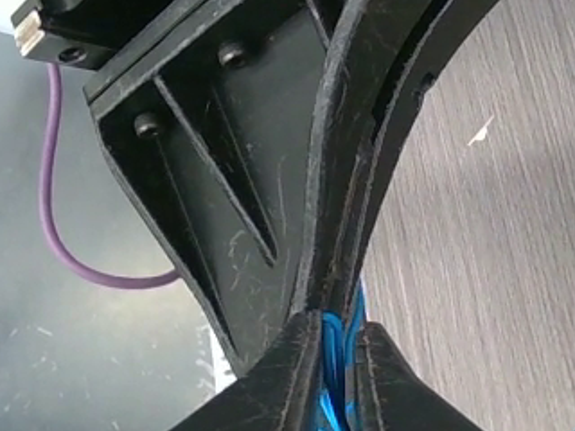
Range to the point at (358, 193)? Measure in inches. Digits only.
6.1
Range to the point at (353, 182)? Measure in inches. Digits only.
6.0
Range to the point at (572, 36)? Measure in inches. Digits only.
16.3
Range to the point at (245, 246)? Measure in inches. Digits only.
6.4
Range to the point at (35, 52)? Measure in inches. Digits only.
6.0
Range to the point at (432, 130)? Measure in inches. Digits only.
17.9
